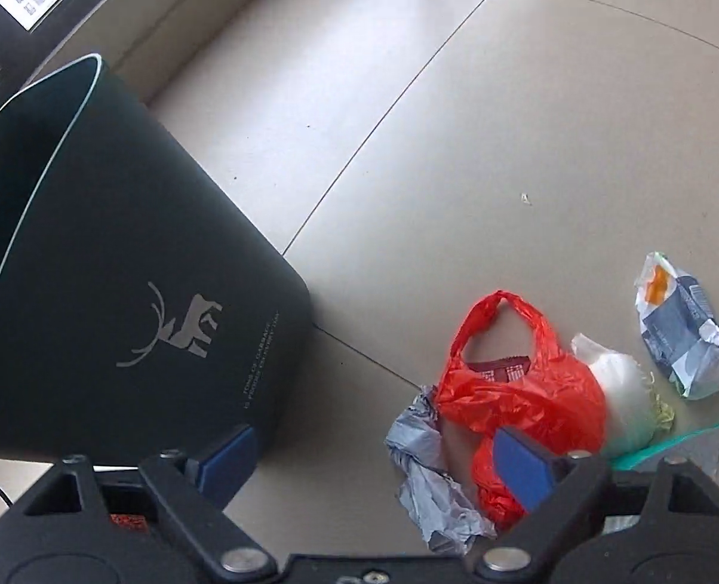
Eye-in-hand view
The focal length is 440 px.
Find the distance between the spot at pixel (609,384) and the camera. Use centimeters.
27.7 centimeters
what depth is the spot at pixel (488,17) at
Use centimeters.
53.3 centimeters
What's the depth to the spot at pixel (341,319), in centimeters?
41.9 centimeters
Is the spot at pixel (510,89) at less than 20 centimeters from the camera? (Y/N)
N
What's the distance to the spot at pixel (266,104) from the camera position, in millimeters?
578 millimeters
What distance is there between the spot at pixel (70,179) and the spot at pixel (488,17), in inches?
23.4 inches
